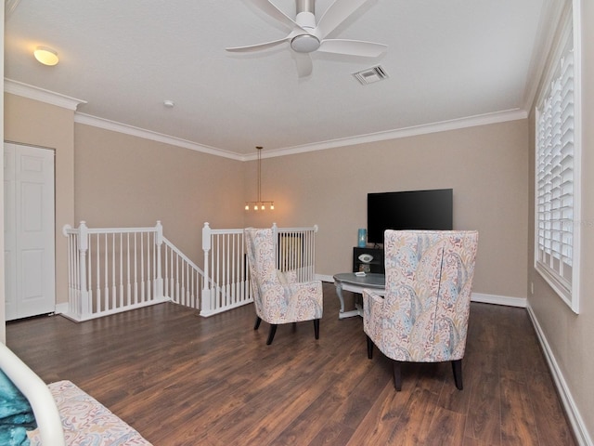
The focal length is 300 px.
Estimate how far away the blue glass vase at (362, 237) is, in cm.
528.5
